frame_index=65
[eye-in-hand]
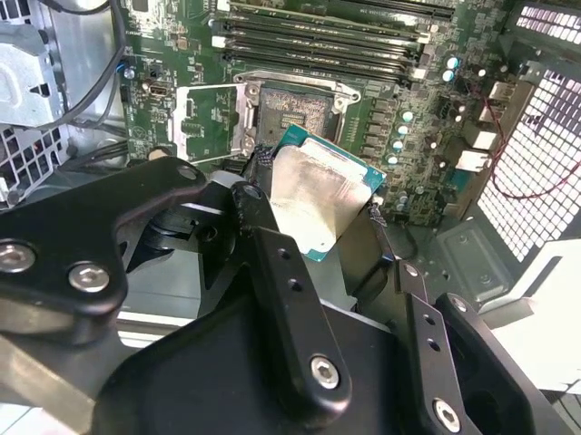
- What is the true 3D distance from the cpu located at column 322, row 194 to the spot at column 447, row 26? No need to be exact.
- 200 millimetres
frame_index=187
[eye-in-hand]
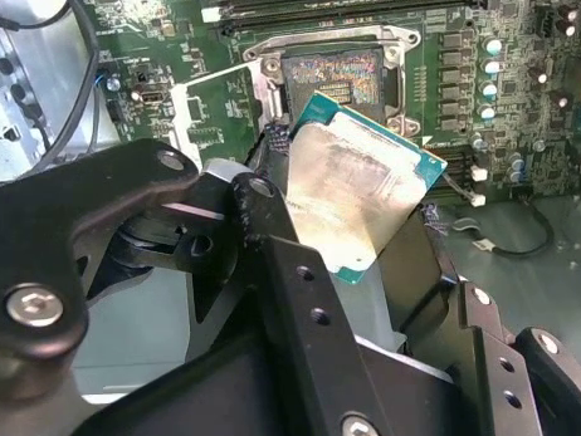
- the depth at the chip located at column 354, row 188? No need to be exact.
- 141 millimetres
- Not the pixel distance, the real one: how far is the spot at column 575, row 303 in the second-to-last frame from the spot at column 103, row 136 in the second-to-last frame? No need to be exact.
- 394 millimetres
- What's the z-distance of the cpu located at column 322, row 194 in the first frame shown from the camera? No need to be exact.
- 144 millimetres
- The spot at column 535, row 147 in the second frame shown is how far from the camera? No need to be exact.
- 314 millimetres
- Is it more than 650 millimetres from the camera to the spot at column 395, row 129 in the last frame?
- no
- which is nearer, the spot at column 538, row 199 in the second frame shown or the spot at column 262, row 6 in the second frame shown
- the spot at column 262, row 6 in the second frame shown
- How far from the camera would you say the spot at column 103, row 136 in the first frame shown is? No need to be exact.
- 333 millimetres
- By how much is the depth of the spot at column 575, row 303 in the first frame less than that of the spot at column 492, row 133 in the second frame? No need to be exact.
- 81 millimetres
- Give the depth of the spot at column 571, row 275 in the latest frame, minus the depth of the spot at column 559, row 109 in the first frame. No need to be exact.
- 53 millimetres
